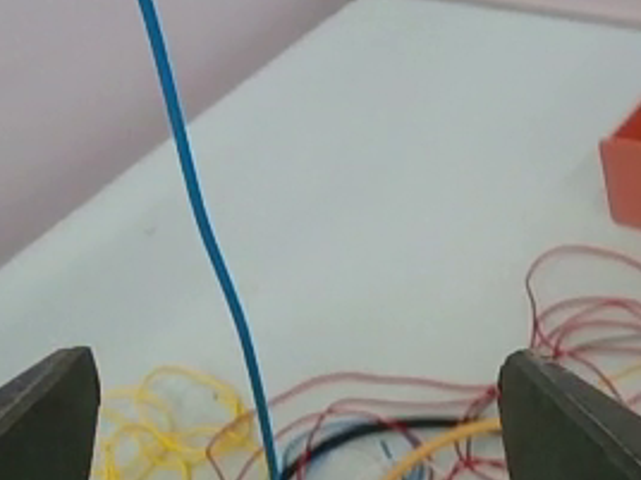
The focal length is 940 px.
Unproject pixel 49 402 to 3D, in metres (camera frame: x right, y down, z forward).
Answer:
(-0.036, 0.022, 0.123)

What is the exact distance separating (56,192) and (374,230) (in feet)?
1.122

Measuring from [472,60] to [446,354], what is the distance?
13.49 inches

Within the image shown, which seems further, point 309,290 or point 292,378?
point 309,290

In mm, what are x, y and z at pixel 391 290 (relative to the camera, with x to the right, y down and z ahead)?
(46, 33, 621)

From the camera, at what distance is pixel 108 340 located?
67.3cm

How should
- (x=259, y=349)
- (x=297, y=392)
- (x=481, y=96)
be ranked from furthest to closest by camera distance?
(x=481, y=96), (x=259, y=349), (x=297, y=392)

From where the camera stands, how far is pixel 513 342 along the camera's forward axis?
21.74 inches

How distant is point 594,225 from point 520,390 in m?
0.494

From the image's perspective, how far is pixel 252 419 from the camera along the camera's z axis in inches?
22.38

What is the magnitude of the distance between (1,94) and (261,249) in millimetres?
286

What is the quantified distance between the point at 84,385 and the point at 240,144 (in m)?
0.695

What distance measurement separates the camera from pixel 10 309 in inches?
29.20

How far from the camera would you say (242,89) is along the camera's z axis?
2.978 ft

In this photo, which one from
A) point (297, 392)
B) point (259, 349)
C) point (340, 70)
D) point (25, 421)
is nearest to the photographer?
point (25, 421)

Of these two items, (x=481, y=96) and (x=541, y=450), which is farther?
(x=481, y=96)

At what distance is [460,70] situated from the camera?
0.810 meters

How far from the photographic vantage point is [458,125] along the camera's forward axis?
746mm

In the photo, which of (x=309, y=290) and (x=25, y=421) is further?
(x=309, y=290)

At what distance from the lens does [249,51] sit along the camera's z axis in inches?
38.04

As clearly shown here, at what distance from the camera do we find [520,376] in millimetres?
138

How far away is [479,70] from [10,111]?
1.331ft

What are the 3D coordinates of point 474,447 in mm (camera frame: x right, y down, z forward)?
(83, 112, 503)
